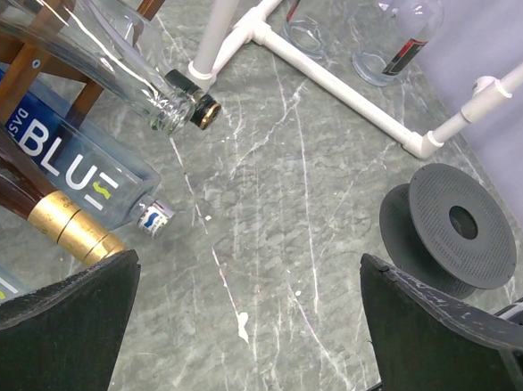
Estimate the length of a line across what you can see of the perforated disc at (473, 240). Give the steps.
Real span ≈ 19.6 cm
Endpoints: (417, 171), (506, 281)
Apparent span = sqrt((506 - 417)^2 + (281 - 171)^2) = 141 px
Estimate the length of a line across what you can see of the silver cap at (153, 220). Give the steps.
Real span ≈ 3.2 cm
Endpoints: (145, 232), (166, 204)
Apparent span = sqrt((166 - 145)^2 + (232 - 204)^2) = 35 px
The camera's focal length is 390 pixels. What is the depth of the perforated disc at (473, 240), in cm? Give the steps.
Distance from the camera = focal length * real span / apparent span = 390 * 19.6 / 141 = 54.2 cm
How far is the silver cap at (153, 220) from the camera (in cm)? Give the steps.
Distance from the camera = focal length * real span / apparent span = 390 * 3.2 / 35 = 35.7 cm
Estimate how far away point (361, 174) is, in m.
0.608
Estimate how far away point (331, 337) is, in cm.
46.2
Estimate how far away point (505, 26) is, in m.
0.729
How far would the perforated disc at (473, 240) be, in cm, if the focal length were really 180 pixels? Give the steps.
Distance from the camera = focal length * real span / apparent span = 180 * 19.6 / 141 = 25.0 cm
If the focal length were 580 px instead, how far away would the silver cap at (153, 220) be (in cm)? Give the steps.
Distance from the camera = focal length * real span / apparent span = 580 * 3.2 / 35 = 53.0 cm
